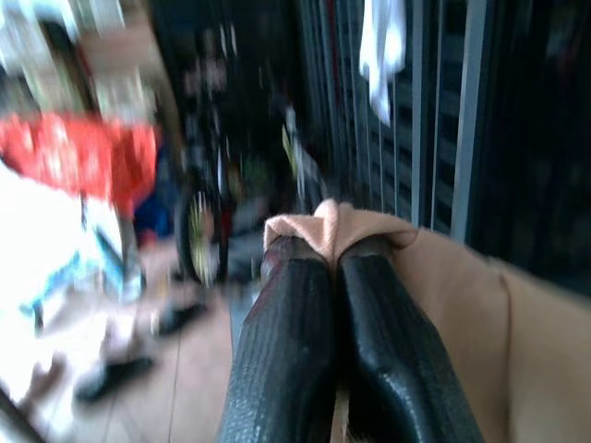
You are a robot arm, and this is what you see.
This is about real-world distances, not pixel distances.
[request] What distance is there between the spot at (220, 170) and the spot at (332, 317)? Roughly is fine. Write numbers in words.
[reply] One hundred fifty-six centimetres
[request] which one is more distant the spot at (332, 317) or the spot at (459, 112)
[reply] The spot at (459, 112)
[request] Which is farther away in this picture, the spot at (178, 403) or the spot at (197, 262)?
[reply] The spot at (197, 262)
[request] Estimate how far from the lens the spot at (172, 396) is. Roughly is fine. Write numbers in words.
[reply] One hundred twelve centimetres
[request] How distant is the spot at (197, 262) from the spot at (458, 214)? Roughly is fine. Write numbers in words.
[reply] Ninety centimetres
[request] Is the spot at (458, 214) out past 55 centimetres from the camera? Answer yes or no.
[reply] Yes
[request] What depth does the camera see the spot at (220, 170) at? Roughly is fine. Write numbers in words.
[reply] One hundred fifty-eight centimetres
